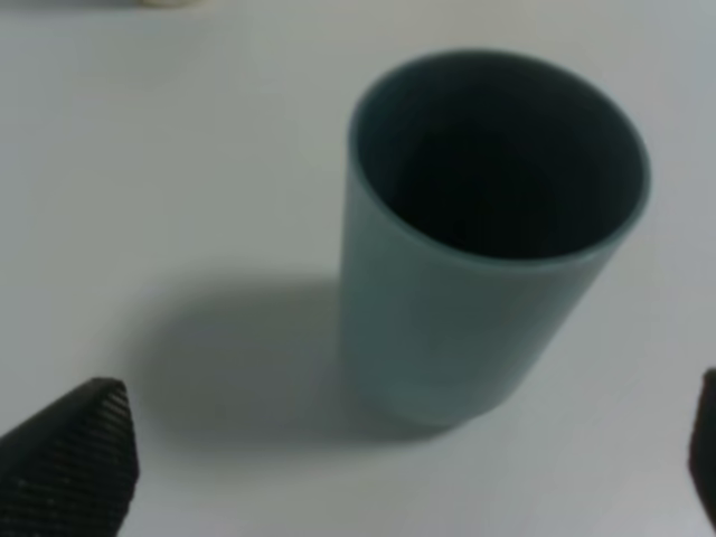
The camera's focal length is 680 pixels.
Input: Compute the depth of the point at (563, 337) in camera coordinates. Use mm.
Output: 279 mm
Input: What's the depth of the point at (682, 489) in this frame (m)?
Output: 0.249 m
